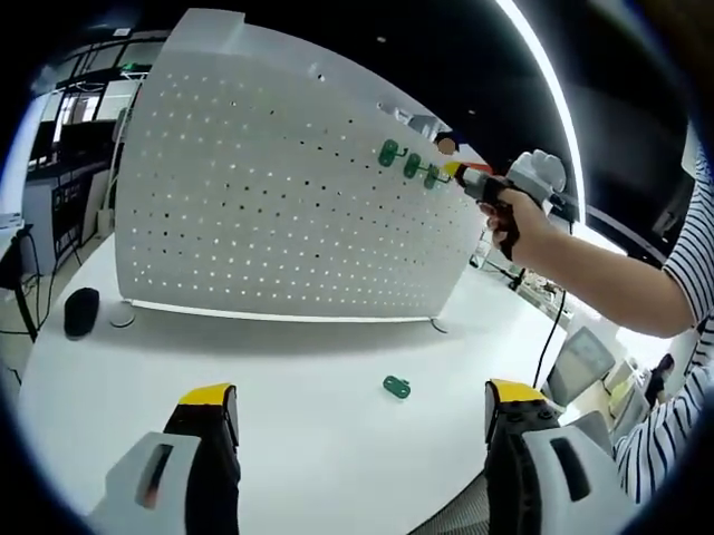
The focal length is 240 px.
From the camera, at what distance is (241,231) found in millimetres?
288

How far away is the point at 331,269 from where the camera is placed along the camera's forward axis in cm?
38.8

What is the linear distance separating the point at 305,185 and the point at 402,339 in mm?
355

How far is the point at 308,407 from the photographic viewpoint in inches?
10.10

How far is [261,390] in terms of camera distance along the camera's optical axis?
0.25 metres

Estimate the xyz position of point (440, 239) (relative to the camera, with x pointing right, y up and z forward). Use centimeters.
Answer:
(17.0, 7.5, 47.4)

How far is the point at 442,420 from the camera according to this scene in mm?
299

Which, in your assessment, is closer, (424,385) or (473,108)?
(424,385)

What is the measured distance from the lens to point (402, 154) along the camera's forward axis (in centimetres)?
33.7

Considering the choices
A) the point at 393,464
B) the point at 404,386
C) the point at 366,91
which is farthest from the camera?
the point at 366,91

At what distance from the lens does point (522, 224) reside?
0.771 feet

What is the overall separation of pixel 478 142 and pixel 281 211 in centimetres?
409.1

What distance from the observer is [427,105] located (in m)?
2.65

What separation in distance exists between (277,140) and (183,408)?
0.956 ft

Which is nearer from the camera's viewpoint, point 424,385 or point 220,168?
point 220,168

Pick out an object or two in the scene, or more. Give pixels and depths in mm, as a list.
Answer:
- white table (312, 446): 207 mm
- pegboard (268, 190): 278 mm
- spare green hook (396, 387): 327 mm

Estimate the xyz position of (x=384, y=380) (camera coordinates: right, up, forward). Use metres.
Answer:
(0.038, -0.162, 0.335)

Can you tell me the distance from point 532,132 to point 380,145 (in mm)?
3516
